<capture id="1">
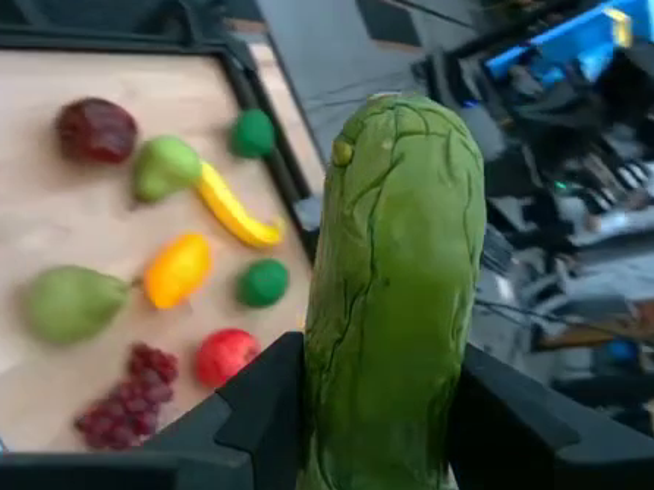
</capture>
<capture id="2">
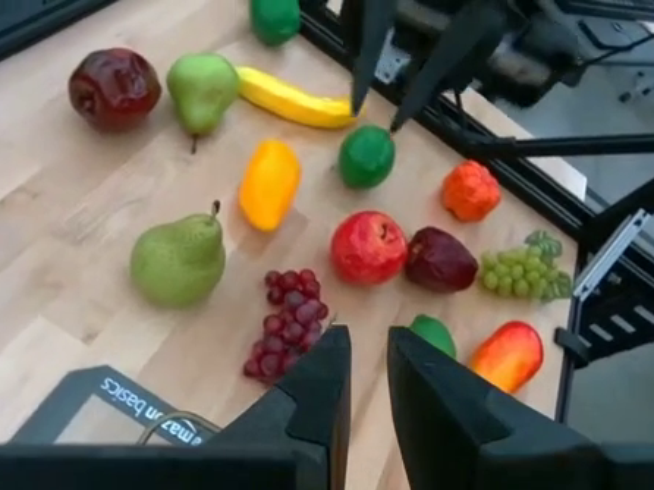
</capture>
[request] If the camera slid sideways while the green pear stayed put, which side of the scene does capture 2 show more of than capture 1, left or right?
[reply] Left.
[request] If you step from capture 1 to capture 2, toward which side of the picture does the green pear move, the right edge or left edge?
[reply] Right edge.
